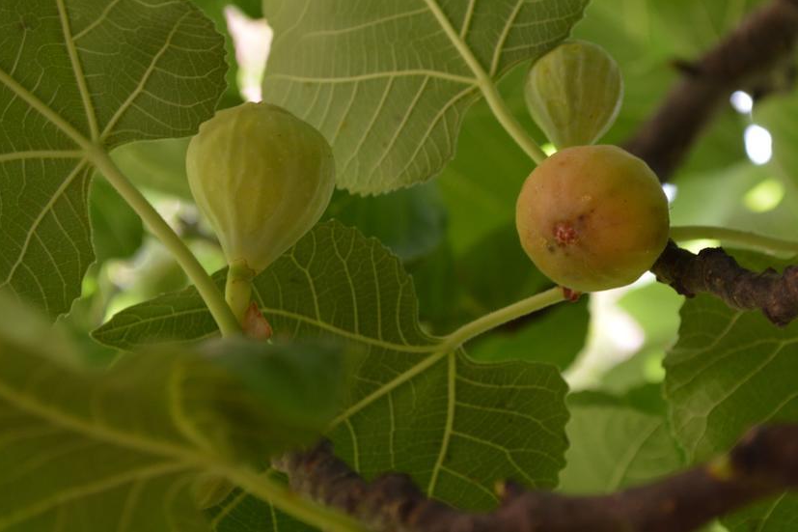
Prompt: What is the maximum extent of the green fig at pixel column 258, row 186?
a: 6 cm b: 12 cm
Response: a

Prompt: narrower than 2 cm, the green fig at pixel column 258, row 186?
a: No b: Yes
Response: a

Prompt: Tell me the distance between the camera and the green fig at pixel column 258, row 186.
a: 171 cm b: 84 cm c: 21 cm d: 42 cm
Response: d

